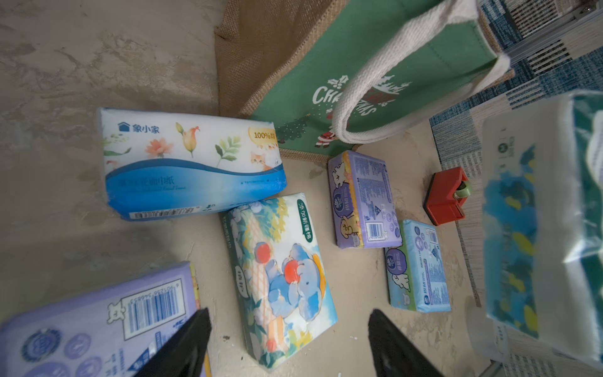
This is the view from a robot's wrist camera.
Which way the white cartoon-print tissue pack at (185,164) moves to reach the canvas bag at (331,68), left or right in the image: right.
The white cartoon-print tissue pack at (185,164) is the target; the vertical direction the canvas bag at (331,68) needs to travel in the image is down.
